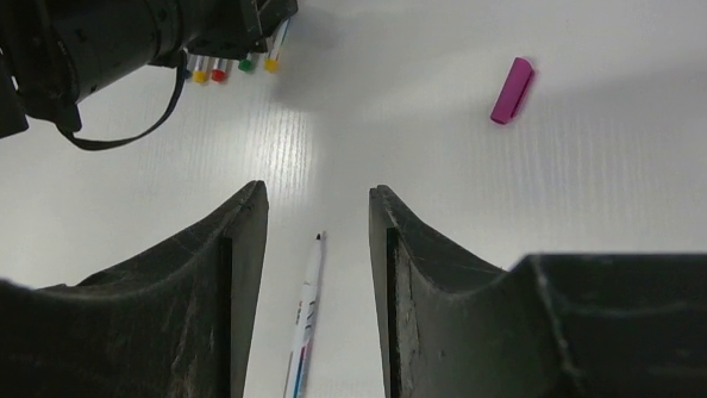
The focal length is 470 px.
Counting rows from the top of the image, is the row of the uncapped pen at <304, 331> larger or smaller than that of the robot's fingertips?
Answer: larger
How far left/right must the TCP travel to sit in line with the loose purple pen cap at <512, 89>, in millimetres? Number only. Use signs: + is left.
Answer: -111
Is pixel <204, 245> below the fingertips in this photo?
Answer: yes
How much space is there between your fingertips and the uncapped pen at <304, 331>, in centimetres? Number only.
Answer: 18.3
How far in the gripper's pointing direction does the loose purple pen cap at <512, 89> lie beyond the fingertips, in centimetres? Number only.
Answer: 12.4
